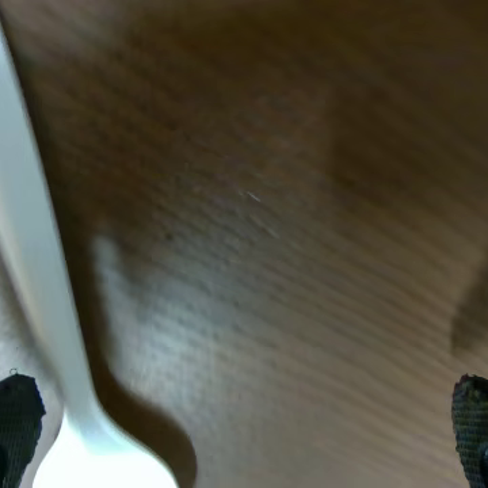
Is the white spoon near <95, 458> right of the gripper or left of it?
Left.
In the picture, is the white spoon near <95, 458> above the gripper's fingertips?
No.
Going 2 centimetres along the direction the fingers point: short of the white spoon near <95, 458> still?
No.
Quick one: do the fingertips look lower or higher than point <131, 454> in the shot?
Higher.
